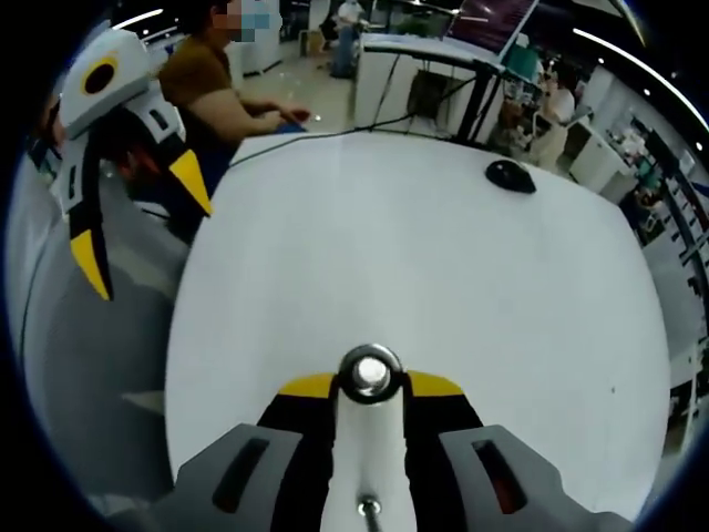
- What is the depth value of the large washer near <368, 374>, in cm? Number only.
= 12.8
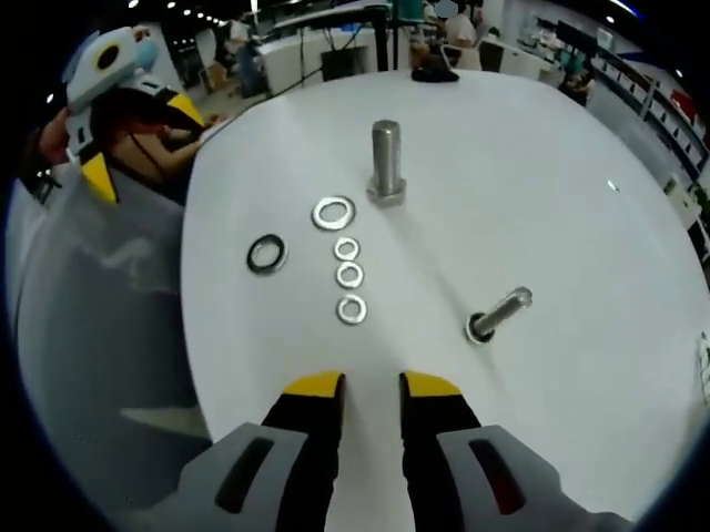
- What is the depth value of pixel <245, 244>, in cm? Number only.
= 18.0
